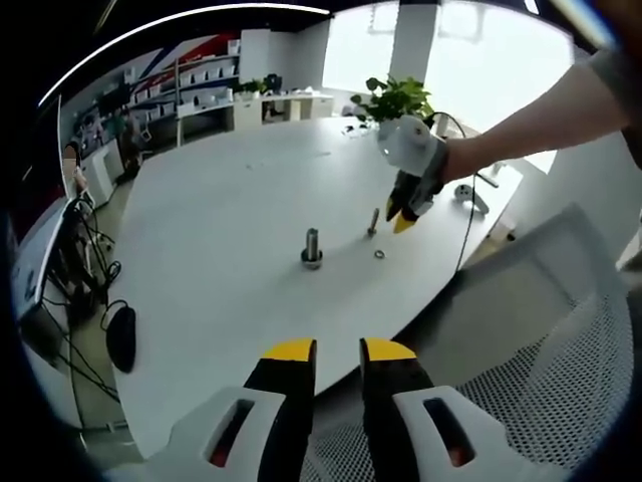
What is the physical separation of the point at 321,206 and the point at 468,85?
291.8 cm

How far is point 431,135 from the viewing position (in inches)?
9.06

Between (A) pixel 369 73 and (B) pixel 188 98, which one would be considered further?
(B) pixel 188 98

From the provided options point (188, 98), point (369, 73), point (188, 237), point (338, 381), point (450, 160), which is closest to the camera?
point (338, 381)

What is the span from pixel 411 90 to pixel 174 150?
1.24m

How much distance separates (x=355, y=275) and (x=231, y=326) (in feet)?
0.69

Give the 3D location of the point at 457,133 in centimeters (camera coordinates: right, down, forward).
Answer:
(95.2, -86.7, 128.2)

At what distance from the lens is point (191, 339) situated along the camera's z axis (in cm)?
22.8

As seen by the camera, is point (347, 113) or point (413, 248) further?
point (347, 113)

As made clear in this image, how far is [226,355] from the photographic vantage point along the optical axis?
8.85 inches

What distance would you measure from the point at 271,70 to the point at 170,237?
19.787 ft

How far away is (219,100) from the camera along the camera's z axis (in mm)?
2274

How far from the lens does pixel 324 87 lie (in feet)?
12.68

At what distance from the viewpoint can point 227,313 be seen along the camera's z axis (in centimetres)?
26.9

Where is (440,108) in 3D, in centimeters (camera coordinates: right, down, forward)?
(146.8, -188.8, 224.4)

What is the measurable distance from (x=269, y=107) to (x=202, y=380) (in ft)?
14.47

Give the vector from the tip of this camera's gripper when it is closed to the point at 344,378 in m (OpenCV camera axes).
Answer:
(0.014, 0.117, 0.106)

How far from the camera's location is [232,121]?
8.433 ft

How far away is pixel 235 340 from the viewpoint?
0.797ft

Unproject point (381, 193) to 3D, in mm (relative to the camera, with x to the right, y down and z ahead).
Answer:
(125, -139, 551)

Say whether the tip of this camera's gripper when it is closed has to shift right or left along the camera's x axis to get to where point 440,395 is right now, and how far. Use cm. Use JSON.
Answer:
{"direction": "right", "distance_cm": 4.1}

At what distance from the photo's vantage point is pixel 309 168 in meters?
0.62

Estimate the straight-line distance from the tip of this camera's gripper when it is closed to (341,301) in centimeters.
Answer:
18.6

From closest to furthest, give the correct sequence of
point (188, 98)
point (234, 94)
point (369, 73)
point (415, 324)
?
point (415, 324) → point (234, 94) → point (369, 73) → point (188, 98)

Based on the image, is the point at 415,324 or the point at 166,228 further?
the point at 166,228

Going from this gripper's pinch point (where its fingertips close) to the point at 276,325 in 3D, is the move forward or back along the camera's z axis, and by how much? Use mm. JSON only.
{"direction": "forward", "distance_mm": 144}

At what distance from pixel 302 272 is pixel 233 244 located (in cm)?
14.8
